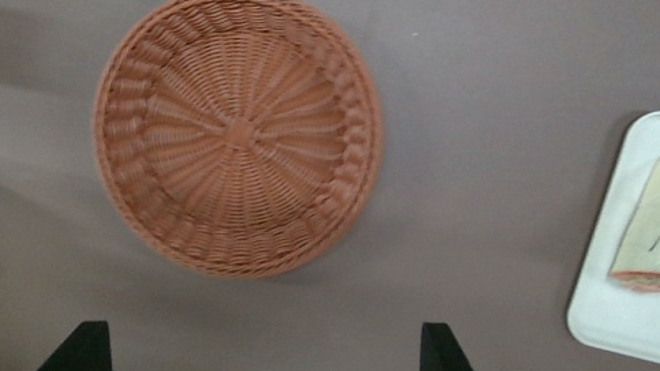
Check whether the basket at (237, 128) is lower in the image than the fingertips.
no

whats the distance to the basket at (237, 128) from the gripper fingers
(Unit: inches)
about 16.5 in

